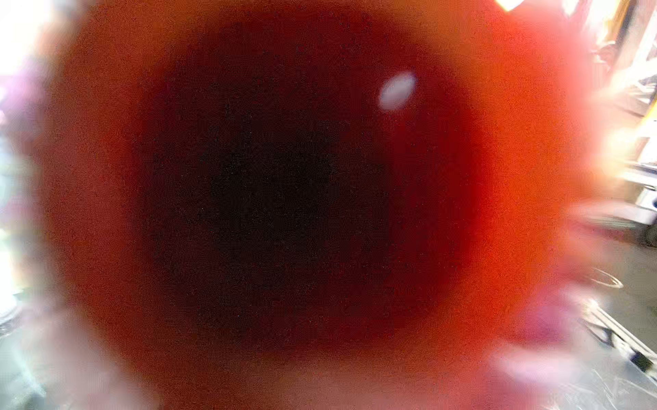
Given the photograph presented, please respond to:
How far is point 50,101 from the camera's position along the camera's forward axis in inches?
2.08
